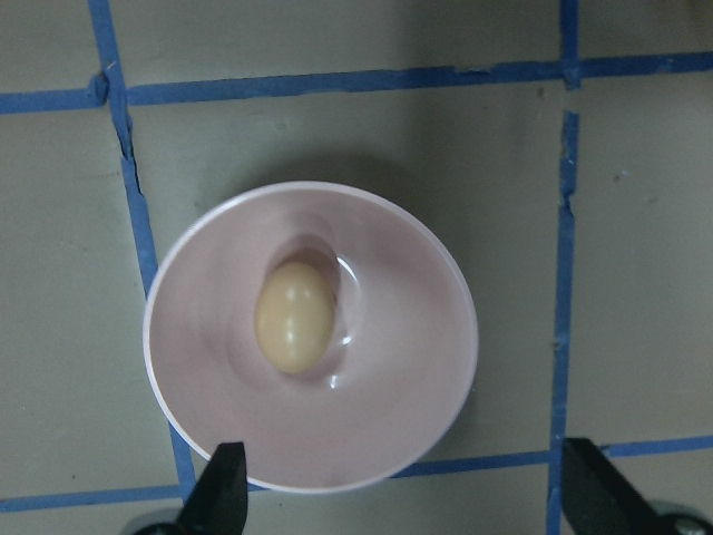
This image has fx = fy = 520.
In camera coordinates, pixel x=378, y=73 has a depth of 26.9 cm.
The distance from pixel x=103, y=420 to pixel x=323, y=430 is 14.2 cm.
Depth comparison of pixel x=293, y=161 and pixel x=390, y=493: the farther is pixel x=390, y=493.
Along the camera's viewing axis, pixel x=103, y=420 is 31.3 cm out.
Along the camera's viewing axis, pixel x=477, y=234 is 29.7 cm out.
